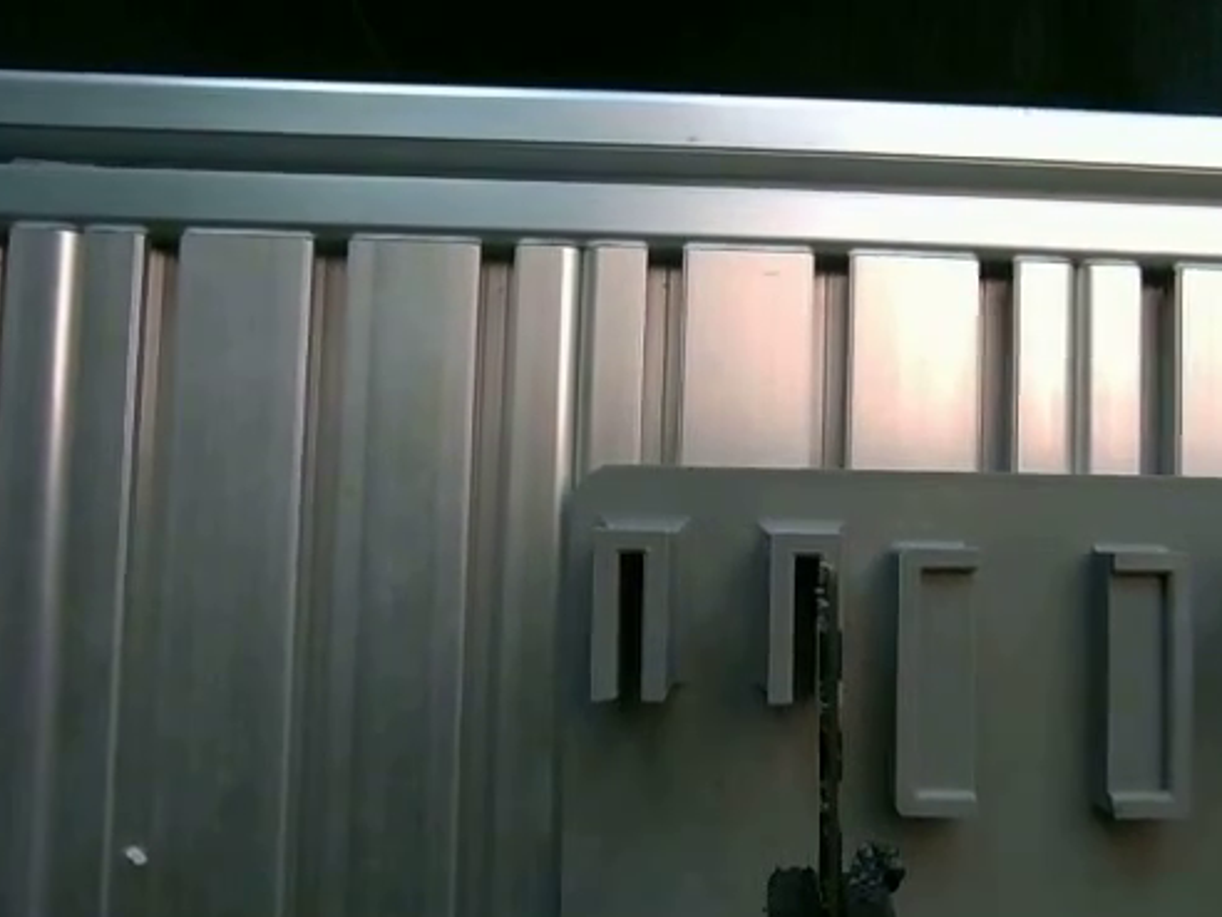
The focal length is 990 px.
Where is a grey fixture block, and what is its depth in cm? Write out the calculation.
Position in the image: (1143, 729)
Opposite edges: (1143, 547), (1143, 818)
Size in the image = 818 − 547 = 271 px
Real size ≈ 5.9 cm
Distance = focal length × real size ÷ size in the image = 990 × 5.9 ÷ 271 = 21.6 cm
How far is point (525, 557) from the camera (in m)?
0.227
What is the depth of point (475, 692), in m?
0.225
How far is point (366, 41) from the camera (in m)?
1.051
